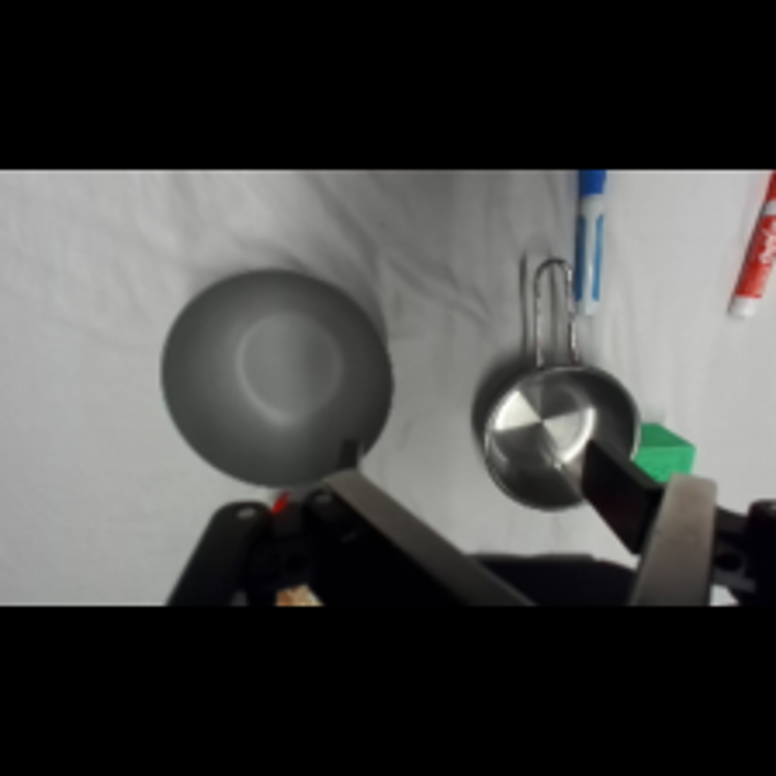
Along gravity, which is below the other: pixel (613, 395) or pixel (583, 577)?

Pixel (613, 395)

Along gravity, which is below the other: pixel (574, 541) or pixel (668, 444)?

Pixel (574, 541)

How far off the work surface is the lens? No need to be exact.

37 centimetres

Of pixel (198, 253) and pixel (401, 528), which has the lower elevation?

Pixel (198, 253)

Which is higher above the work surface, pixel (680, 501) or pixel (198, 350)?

Pixel (680, 501)

